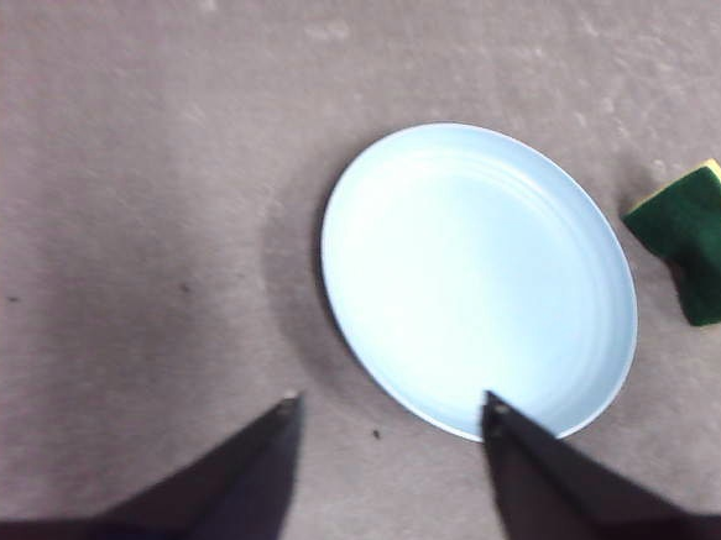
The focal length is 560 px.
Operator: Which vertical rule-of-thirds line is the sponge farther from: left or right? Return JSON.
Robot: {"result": "left"}
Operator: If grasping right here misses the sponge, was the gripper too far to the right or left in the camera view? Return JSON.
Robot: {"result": "left"}
